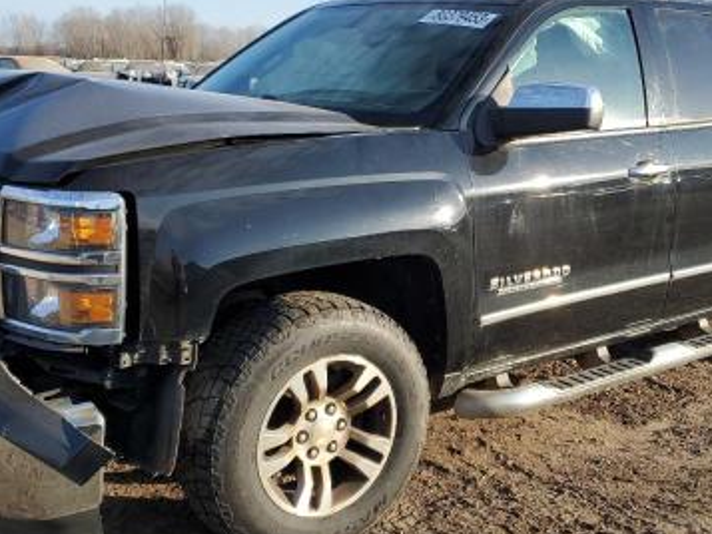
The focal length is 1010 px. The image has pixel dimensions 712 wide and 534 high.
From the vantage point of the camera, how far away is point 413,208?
11.2ft

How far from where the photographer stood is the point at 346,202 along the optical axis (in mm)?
3268

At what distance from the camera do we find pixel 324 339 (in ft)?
10.5

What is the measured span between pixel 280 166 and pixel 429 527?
1.41 m

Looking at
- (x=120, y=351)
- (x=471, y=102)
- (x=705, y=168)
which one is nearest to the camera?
(x=120, y=351)

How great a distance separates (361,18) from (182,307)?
6.55ft

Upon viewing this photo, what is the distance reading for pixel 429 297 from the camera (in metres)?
3.61

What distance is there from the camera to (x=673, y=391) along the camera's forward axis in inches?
199

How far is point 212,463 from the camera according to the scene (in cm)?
307

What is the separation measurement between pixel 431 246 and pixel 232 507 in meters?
1.08

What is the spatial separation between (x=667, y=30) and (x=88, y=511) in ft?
10.4

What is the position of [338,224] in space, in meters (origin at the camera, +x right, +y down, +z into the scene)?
(-0.05, -0.14, 3.24)

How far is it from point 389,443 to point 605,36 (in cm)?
201

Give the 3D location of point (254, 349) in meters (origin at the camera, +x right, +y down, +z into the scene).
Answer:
(-0.31, 0.25, 3.11)

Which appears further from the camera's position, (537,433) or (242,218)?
(537,433)

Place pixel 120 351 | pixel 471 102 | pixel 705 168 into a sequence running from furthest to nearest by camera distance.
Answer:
pixel 705 168 > pixel 471 102 > pixel 120 351

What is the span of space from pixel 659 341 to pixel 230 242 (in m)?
2.73

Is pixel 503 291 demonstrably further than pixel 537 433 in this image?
No

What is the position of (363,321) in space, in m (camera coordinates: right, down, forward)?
(0.03, 0.18, 3.31)

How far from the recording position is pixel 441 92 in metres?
3.75

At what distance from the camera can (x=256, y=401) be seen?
123 inches

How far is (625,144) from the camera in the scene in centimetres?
410

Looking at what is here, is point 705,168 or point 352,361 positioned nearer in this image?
point 352,361
